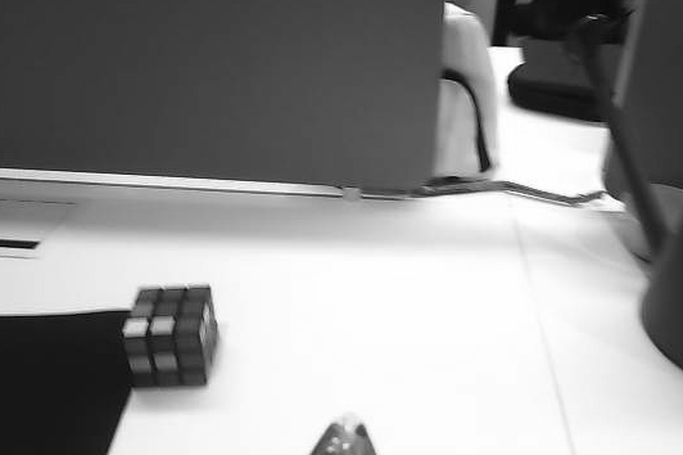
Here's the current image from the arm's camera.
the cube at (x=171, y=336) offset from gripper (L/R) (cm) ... left 17
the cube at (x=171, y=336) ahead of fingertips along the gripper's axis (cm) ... 26
